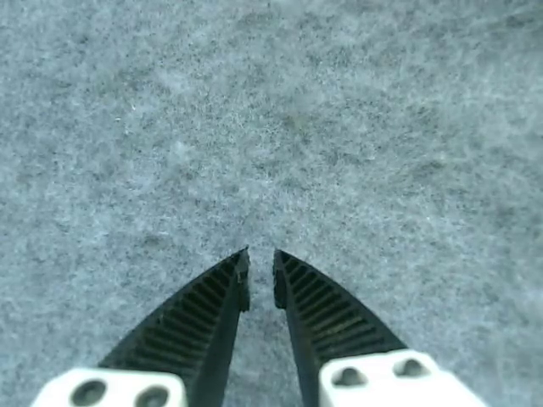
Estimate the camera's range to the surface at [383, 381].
6.9 centimeters

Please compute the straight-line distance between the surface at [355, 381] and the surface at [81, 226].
11.3 centimeters

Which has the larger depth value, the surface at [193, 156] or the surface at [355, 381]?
the surface at [193, 156]

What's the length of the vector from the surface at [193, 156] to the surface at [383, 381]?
9.8 centimeters

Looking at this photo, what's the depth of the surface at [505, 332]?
12.4 centimeters

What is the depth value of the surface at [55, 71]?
14.8 centimeters

